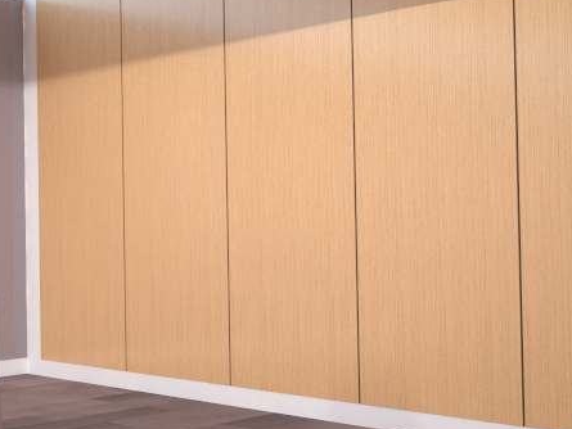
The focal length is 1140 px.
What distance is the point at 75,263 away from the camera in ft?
28.2

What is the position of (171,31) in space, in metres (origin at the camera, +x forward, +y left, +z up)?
(7.81, 0.79, 1.27)

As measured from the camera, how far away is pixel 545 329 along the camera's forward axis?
5.86 metres

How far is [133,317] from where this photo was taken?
8.13 m

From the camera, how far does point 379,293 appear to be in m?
6.59

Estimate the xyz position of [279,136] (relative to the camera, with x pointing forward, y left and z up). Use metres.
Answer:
(7.12, 0.04, 0.49)

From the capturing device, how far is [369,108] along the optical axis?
261 inches

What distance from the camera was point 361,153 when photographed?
6667 mm

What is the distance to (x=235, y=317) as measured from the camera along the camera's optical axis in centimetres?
741

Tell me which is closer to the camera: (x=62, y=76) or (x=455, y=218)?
(x=455, y=218)

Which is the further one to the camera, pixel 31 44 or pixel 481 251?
pixel 31 44

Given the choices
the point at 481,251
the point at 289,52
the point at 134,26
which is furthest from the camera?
the point at 134,26

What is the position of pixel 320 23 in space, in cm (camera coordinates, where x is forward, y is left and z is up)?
(687, -21, 115)

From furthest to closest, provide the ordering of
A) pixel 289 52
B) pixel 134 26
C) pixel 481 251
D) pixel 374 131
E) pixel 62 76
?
pixel 62 76
pixel 134 26
pixel 289 52
pixel 374 131
pixel 481 251

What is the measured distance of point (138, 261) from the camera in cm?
809

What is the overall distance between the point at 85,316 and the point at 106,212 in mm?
825

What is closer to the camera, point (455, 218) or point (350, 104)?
point (455, 218)

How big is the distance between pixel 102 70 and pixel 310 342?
9.05ft

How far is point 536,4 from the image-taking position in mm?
5871

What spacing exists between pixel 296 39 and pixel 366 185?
1062 millimetres

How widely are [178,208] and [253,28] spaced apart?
4.49 ft

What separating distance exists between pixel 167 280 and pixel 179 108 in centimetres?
119

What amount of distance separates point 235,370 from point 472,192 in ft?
7.04
